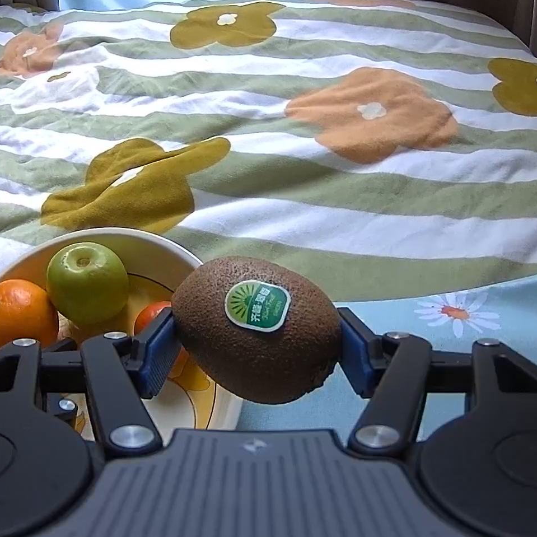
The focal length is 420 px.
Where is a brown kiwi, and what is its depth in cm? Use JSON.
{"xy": [256, 329], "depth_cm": 11.4}
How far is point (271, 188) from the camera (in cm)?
57.5
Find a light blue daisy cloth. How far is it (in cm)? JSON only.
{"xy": [500, 321], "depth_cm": 24.0}
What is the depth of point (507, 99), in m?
0.669
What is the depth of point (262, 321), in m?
0.115
